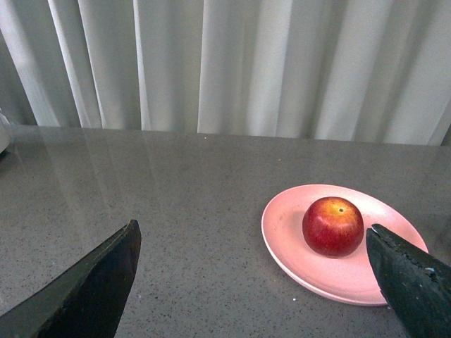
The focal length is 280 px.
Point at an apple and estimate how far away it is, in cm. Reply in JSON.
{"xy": [332, 221], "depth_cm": 35.9}
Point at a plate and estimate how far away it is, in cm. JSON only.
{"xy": [279, 223], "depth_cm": 43.6}
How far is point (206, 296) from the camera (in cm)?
33.8
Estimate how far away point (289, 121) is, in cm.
71.7
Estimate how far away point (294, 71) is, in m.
0.643
